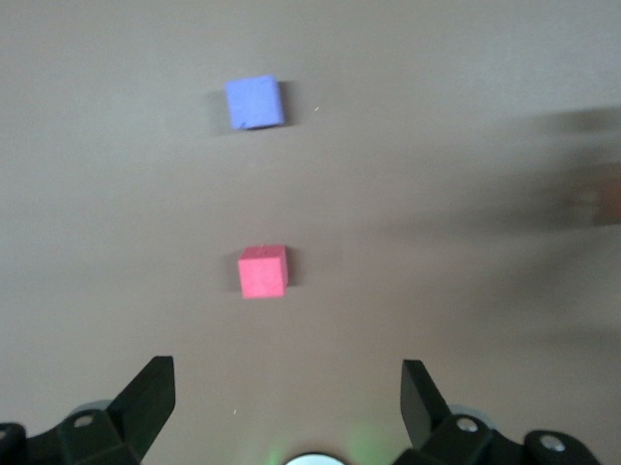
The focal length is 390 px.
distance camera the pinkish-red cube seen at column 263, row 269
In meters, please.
0.546 m.
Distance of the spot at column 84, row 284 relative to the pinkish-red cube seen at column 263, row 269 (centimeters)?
31.3 cm.
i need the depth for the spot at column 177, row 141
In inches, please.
22.1 in.
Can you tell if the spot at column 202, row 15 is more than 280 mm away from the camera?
Yes.
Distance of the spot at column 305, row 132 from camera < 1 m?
Yes.
